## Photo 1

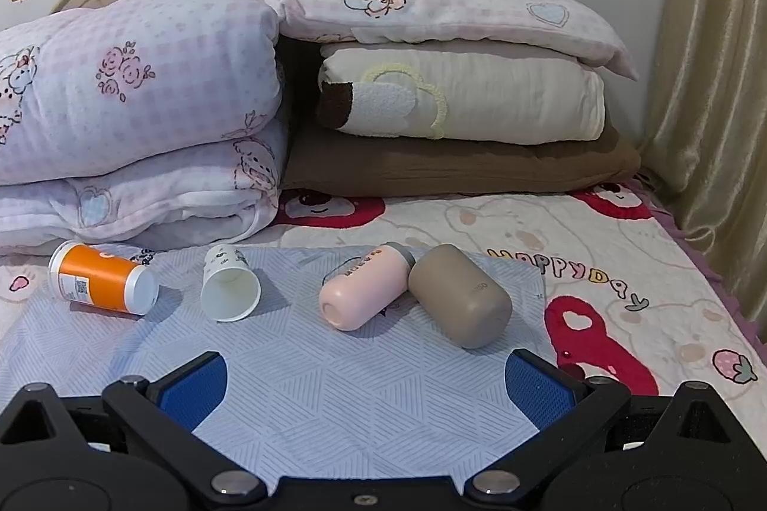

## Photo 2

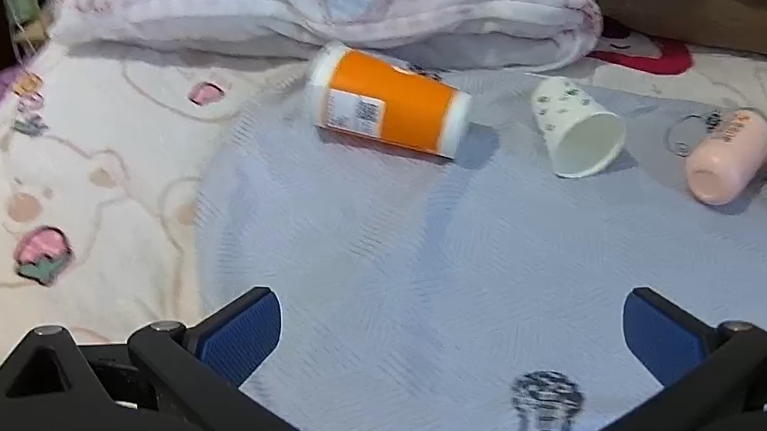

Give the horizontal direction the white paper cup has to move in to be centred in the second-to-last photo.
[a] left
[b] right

[b] right

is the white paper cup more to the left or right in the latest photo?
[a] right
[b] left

[a] right

